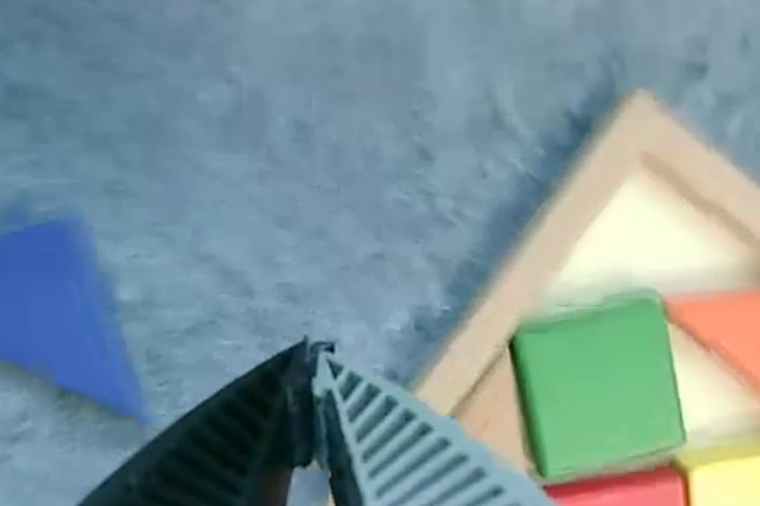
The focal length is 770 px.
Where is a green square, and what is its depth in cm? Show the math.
Location: (597, 380)
Opposite edges: (585, 308), (610, 469)
Size in the image = sqrt((610 - 585)^2 + (469 - 308)^2) = 163 px
Actual size ≈ 3.8 cm
Distance = focal length * actual size / size in the image = 770 * 3.8 / 163 = 18.0 cm
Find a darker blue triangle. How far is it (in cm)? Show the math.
Location: (16, 304)
Opposite edges: (2, 358), (67, 216)
Size in the image = sqrt((67 - 2)^2 + (358 - 216)^2) = 156 px
Actual size ≈ 3.4 cm
Distance = focal length * actual size / size in the image = 770 * 3.4 / 156 = 16.8 cm
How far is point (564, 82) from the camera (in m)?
0.178
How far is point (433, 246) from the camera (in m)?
0.180
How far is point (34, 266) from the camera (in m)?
0.167
